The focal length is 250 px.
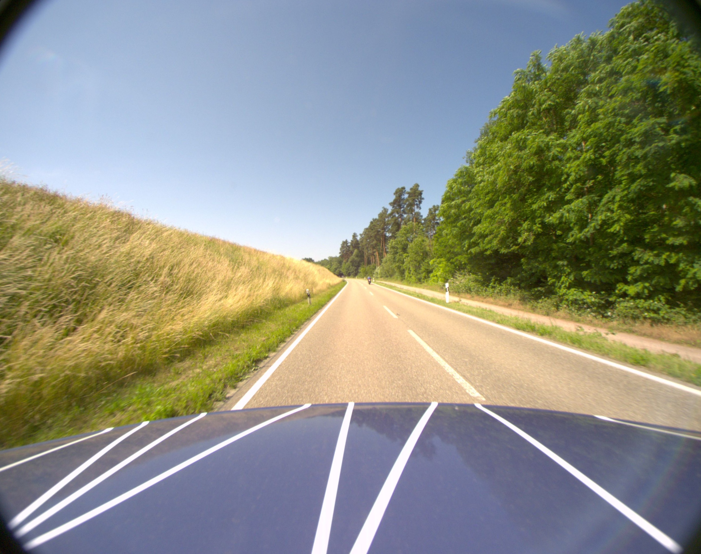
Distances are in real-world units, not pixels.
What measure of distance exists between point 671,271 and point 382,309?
10164 mm

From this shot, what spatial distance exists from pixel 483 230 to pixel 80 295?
15.3 metres

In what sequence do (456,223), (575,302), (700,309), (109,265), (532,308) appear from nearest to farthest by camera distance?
(109,265) < (700,309) < (575,302) < (532,308) < (456,223)

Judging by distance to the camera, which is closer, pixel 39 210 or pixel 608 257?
pixel 39 210

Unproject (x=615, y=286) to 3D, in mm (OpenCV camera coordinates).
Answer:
(10865, 261, 10154)

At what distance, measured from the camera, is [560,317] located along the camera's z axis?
1171 centimetres

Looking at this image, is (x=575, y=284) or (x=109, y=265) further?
(x=575, y=284)

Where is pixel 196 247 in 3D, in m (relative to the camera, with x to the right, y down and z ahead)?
(-8.10, -1.69, 12.83)

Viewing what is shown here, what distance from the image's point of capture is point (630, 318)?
349 inches

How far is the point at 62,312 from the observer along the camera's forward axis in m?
5.04

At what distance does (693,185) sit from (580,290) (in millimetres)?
5740

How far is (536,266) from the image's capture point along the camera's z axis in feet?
43.4

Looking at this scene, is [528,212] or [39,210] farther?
[528,212]

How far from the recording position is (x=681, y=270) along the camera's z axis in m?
7.51

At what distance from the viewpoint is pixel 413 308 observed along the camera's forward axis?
41.2 feet

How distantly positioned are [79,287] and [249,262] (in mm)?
12077

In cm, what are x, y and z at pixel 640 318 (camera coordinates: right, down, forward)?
(1030, 137, 877)

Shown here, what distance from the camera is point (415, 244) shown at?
137 feet

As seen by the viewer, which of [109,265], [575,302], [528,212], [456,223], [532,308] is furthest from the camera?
[456,223]

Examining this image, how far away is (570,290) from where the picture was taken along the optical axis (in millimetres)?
11742

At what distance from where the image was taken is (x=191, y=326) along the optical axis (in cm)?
605

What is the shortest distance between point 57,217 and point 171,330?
463 cm

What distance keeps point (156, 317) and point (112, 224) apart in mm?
6360
